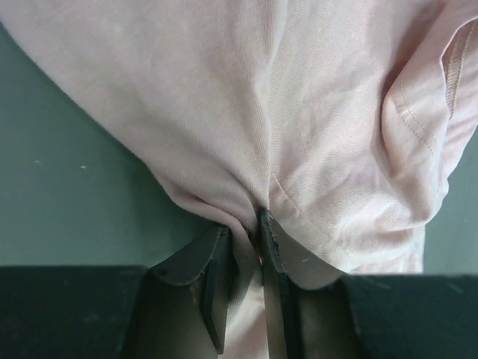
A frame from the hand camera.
### In gripper-forward terms, how far away is the pale pink cloth at pixel (324, 112) from the tips (mm)?
46 mm from the fingertips.

### Which way should the end effector shift to line up with the pale pink cloth at pixel (324, 112), left or right?
That's right.

